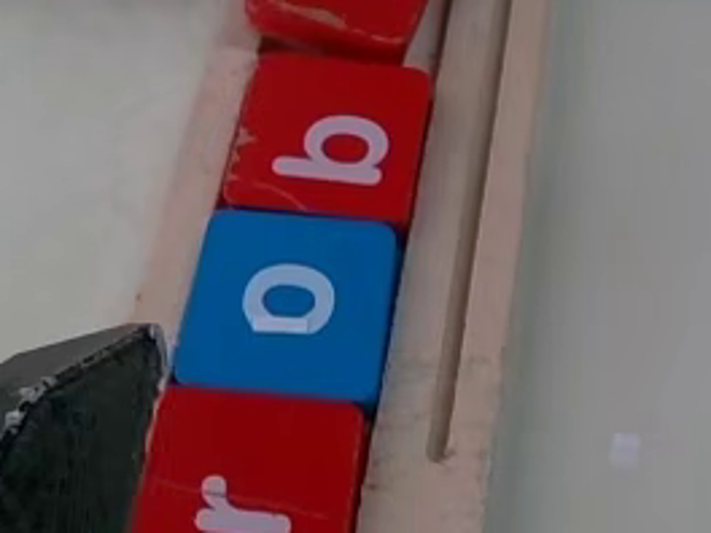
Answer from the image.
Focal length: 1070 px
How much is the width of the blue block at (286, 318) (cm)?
Around 3.2 cm, I'd say.

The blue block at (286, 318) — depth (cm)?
Its depth is about 16.6 cm.

